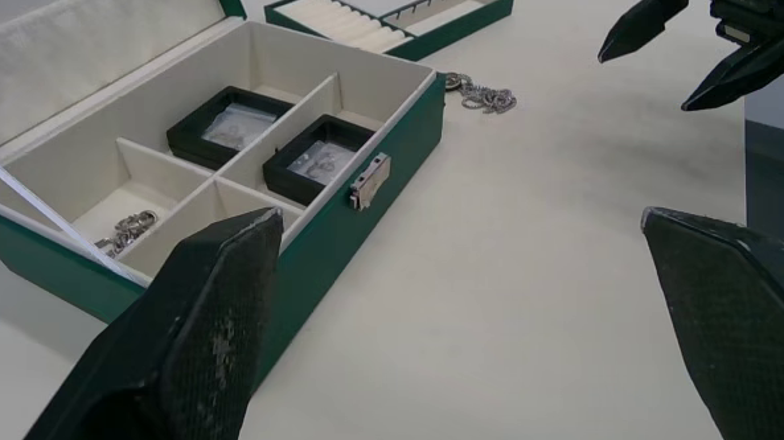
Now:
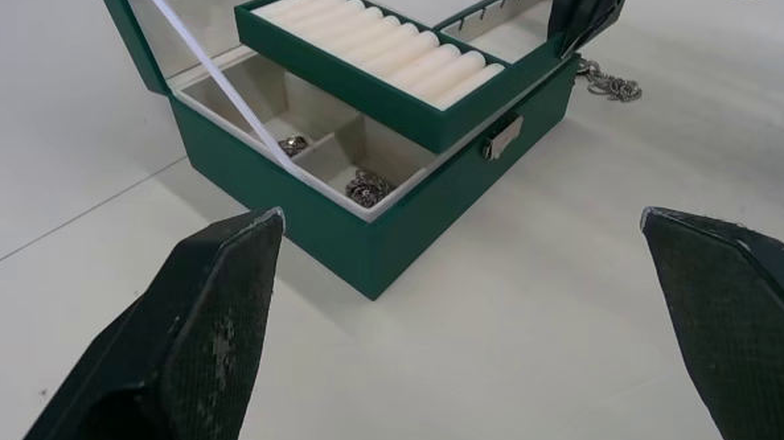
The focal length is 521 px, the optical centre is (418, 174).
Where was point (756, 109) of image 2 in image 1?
[625, 102]
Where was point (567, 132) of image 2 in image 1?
[446, 155]
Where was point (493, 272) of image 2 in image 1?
[383, 333]
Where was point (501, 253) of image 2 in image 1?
[389, 307]
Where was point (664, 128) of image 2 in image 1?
[541, 136]
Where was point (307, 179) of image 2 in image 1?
[137, 278]
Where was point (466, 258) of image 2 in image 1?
[351, 322]
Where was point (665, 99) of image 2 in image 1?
[539, 105]
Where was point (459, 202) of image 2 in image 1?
[334, 261]
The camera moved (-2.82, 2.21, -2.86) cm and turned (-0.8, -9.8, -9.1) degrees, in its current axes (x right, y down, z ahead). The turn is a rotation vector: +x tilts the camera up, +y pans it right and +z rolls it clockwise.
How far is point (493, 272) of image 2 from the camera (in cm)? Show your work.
Same point in image 1: (383, 333)
Lens distortion: small
Corrected for the turn = (383, 333) rotated by (0.8, 9.8, 9.1) degrees = (448, 325)
Disparity in y = 325 - 272 = 53 px
Pixels from centre = 325 - 174 = 151 px
Depth = (focal length * move down - pixels from centre * move ahead) / disparity = (521 * 2.21 - 151 * (-2.86)) / 53 = (1151.41 - (-431.86)) / 53 = 1583.27 / 53 = 29.9 cm
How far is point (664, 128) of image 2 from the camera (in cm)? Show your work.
Same point in image 1: (541, 136)
Lens distortion: small
Corrected for the turn = (541, 136) rotated by (0.8, 9.8, 9.1) degrees = (645, 155)
Disparity in y = 155 - 128 = 27 px
Pixels from centre = 155 - 174 = -19 px
Depth = (focal length * move down - pixels from centre * move ahead) / disparity = (521 * 2.21 - (-19) * (-2.86)) / 27 = (1151.41 - 54.34) / 27 = 1097.07 / 27 = 40.6 cm
